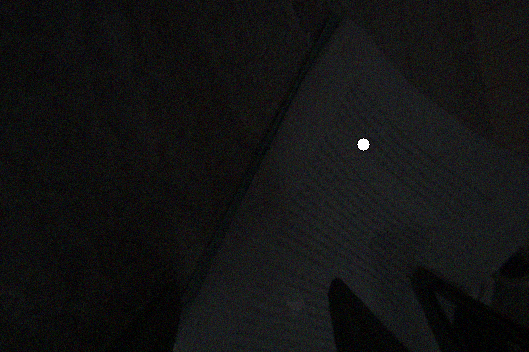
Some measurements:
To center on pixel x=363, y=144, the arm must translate right.
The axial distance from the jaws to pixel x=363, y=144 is 3.5in.
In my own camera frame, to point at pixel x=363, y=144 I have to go up.
